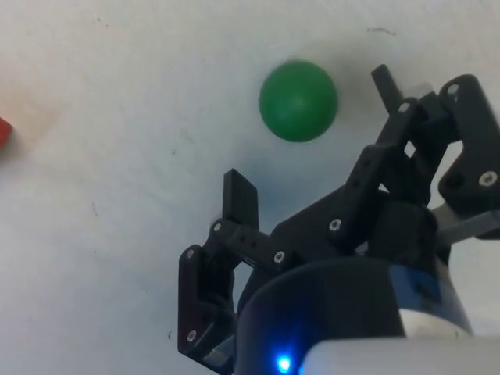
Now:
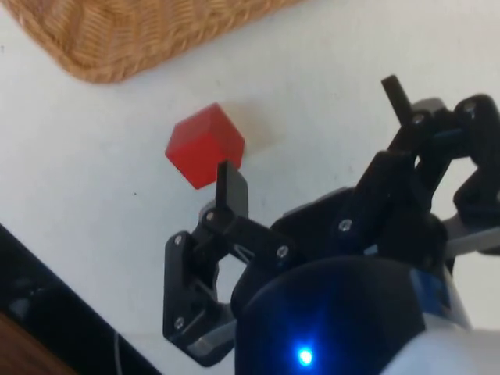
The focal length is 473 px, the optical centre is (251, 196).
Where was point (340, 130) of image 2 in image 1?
[139, 78]
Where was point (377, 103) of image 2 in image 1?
[171, 19]
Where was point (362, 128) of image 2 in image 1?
[170, 67]
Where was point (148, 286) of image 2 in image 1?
[23, 342]
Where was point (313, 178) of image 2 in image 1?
[144, 161]
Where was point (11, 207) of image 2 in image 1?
out of view
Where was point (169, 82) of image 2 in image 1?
out of view
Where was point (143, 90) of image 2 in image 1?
out of view
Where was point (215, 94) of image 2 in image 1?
out of view
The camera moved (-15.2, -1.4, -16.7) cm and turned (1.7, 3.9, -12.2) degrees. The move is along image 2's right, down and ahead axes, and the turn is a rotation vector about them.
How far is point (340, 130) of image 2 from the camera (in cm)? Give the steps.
Match in image 1: (139, 78)
Lens distortion: small
With the camera's turn undone = (139, 78) rotated by (-1.7, -3.9, 12.2) degrees = (132, 66)
Parallax in x = 132 - 340 = -208 px
Pixels from centre = 132 - 251 = -119 px
Depth = (focal length × move right - pixels from centre × move ahead) / parallax = (473 × (-15.2) - (-119) × (-16.7)) / (-208) = (-7189.6 - 1987.3) / (-208) = -9176.9 / (-208) = 44.1 cm
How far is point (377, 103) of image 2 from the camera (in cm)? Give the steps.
Match in image 1: (171, 19)
Lens distortion: small
With the camera's turn undone = (171, 19) rotated by (-1.7, -3.9, 12.2) degrees = (177, 17)
Parallax in x = 177 - 377 = -200 px
Pixels from centre = 177 - 251 = -74 px
Depth = (focal length × move right - pixels from centre × move ahead) / parallax = (473 × (-15.2) - (-74) × (-16.7)) / (-200) = (-7189.6 - 1235.8) / (-200) = -8425.4 / (-200) = 42.1 cm
